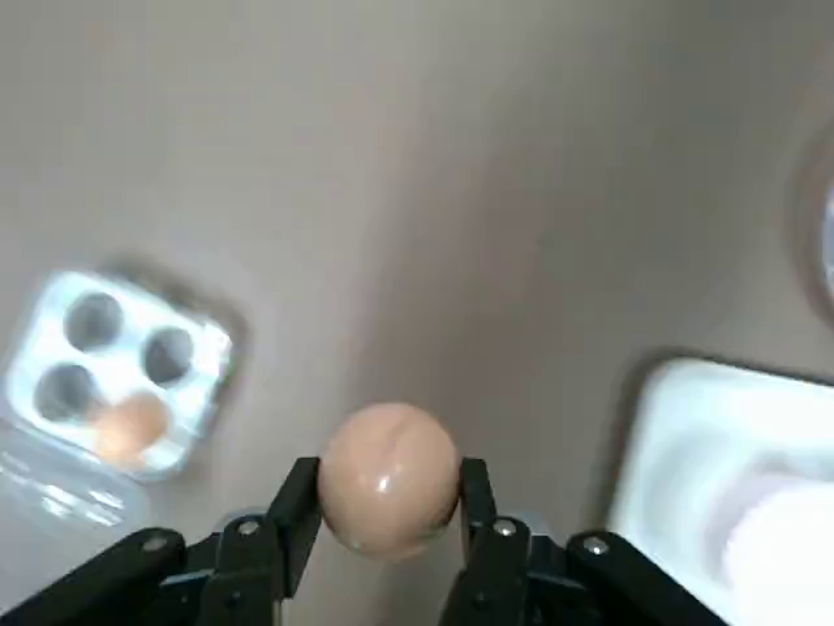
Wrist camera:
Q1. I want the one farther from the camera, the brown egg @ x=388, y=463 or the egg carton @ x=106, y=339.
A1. the egg carton

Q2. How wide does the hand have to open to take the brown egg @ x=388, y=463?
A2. 0.038 m

